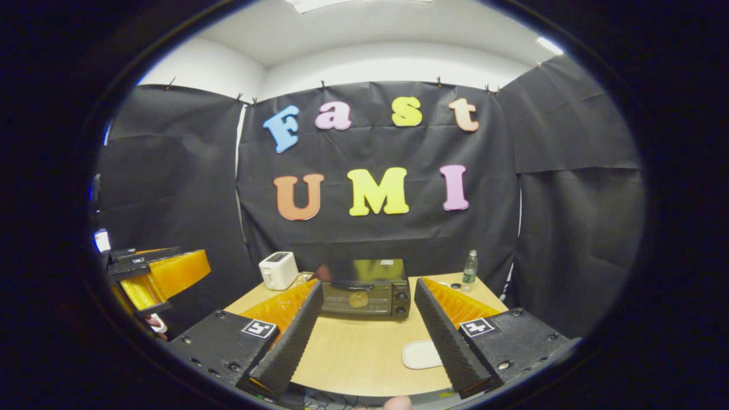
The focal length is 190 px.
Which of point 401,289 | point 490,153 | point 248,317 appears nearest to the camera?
point 248,317

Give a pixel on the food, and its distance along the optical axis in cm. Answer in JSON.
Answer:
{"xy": [358, 298], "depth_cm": 54.1}

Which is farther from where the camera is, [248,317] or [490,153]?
[490,153]

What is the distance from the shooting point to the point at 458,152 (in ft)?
3.266

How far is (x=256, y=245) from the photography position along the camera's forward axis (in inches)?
41.20

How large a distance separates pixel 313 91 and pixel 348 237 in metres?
1.129

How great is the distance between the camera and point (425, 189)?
103.2cm

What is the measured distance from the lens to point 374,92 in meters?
1.008

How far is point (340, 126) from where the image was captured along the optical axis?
1037 mm

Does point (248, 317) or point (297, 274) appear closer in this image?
point (248, 317)

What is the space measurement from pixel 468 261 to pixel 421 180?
1.907 ft

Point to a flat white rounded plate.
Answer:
(421, 354)

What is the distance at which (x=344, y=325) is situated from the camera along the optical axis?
523 millimetres

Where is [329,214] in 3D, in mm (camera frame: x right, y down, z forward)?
(-203, 61, 1068)

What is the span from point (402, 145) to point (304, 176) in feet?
2.023

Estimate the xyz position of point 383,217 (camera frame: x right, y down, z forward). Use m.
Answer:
(0.110, 0.079, 1.062)

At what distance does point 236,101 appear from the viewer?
819mm

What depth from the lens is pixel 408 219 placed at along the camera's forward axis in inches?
41.24

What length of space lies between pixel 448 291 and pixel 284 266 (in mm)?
845
